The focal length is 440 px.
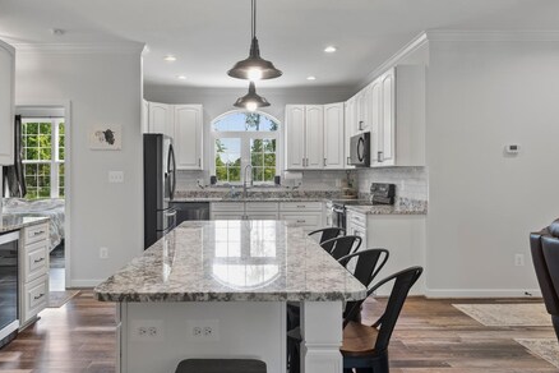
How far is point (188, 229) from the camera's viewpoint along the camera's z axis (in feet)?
10.0

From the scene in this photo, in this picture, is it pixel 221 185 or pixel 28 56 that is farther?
pixel 221 185

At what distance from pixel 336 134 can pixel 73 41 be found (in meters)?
3.84

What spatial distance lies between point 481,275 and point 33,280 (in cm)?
421

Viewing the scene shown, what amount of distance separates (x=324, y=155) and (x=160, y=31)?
11.0 ft

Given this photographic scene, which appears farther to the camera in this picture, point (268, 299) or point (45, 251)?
point (45, 251)

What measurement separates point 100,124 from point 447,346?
390 centimetres

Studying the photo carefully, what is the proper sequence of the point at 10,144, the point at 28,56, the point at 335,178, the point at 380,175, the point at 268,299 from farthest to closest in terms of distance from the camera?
1. the point at 335,178
2. the point at 380,175
3. the point at 28,56
4. the point at 10,144
5. the point at 268,299

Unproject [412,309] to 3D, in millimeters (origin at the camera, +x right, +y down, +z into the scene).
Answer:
(1220, 1135, 4215)

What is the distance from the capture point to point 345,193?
22.8 ft

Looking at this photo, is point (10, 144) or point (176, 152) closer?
point (10, 144)

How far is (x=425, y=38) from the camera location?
4.57 metres

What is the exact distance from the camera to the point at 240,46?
475 cm

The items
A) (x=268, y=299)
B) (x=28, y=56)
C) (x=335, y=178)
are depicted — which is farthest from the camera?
(x=335, y=178)

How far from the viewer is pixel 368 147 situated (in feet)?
18.1

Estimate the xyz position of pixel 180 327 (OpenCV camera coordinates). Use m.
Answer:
(-0.35, 0.50, 1.56)

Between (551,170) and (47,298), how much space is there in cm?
497

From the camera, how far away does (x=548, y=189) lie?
465cm

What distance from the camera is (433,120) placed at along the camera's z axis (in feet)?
15.0

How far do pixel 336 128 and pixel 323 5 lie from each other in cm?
315

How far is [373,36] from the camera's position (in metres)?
4.58

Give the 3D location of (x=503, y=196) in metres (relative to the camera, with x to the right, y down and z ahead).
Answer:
(2.23, 0.09, 4.63)

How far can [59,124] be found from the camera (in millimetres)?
7319
